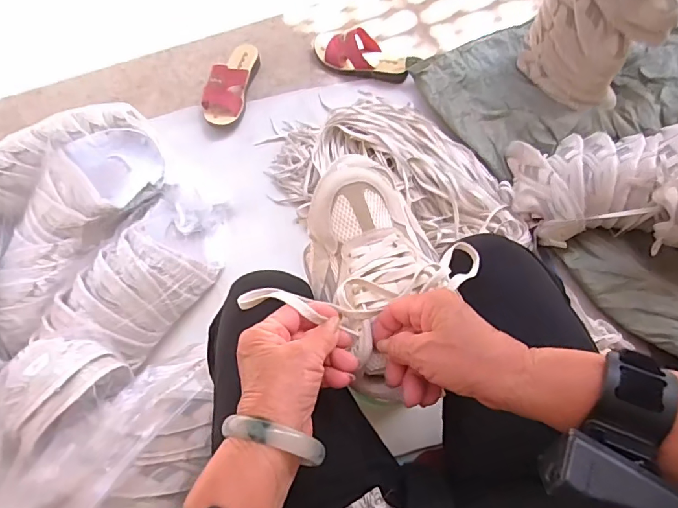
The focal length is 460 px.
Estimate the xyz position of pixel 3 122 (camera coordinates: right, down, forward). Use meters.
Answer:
(-0.783, -0.306, 1.077)

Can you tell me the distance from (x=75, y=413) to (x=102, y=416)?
3.4 cm

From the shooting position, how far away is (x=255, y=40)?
113.2 cm

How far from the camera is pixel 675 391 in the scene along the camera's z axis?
24.1 centimetres

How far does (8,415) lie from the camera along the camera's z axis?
590 mm

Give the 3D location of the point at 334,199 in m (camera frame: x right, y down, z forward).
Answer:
(-0.004, -0.049, 0.420)

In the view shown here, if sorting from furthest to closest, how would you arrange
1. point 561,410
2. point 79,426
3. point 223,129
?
point 223,129 > point 79,426 > point 561,410

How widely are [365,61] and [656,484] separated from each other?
0.99 meters

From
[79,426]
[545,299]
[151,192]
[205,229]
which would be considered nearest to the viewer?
[545,299]

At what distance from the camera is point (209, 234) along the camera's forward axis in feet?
2.93

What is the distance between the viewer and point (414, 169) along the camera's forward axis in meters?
0.83

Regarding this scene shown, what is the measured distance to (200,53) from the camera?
1.12 m

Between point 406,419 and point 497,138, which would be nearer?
point 406,419

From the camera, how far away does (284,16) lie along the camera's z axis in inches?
47.09

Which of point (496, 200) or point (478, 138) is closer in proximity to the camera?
point (496, 200)

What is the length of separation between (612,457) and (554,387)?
0.04m

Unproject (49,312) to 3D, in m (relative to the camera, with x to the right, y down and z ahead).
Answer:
(-0.444, 0.090, 0.708)

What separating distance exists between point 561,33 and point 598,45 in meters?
0.08

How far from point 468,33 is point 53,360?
111.6cm

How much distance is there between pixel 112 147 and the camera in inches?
32.82

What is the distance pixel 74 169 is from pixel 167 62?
1.539 feet

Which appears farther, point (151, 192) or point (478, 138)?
point (478, 138)

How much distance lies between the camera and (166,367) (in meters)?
0.66
